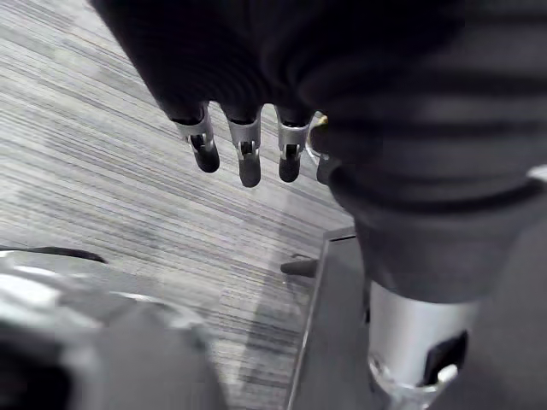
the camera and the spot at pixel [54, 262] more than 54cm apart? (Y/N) N
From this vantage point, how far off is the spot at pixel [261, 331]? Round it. The distance from the camera to the spot at pixel [261, 331] is 59cm.
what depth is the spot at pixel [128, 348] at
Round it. The spot at pixel [128, 348] lies at roughly 19cm from the camera.
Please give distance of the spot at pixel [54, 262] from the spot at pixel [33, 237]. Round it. The spot at pixel [33, 237] lies at a distance from the spot at pixel [54, 262] of about 28cm.
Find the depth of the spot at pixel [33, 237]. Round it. The spot at pixel [33, 237] lies at roughly 46cm from the camera.
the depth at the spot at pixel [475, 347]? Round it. The range from the camera to the spot at pixel [475, 347] is 18cm.
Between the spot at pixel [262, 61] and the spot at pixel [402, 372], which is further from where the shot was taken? Of the spot at pixel [402, 372] and the spot at pixel [262, 61], the one sitting further away is the spot at pixel [402, 372].
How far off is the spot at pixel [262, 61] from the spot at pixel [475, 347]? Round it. The spot at pixel [262, 61] lies at a distance from the spot at pixel [475, 347] of about 23cm.
